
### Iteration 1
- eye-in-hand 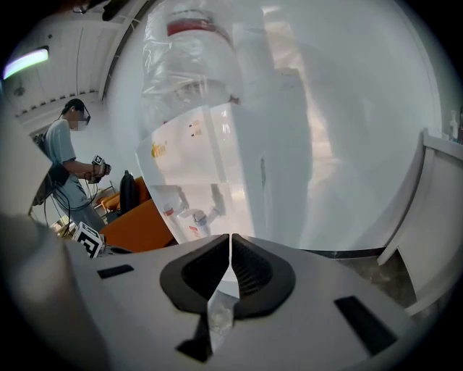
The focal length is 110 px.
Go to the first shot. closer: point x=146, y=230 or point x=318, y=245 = Point x=318, y=245.

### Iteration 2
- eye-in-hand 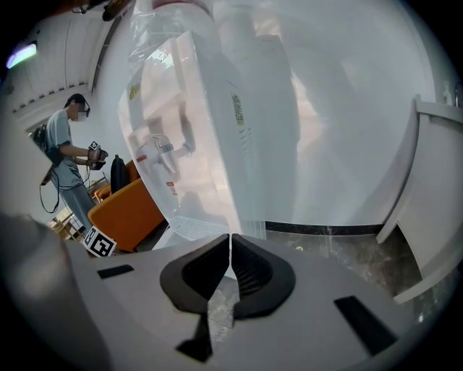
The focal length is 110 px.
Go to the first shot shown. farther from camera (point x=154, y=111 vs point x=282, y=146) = Point x=154, y=111.
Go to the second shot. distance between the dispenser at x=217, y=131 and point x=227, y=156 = 1.5 inches.
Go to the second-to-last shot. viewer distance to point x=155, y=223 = 28.2 inches.
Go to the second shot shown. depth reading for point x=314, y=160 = 14.9 inches.
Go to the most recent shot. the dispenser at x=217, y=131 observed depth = 5.3 inches.
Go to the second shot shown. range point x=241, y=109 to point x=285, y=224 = 25.3 inches.
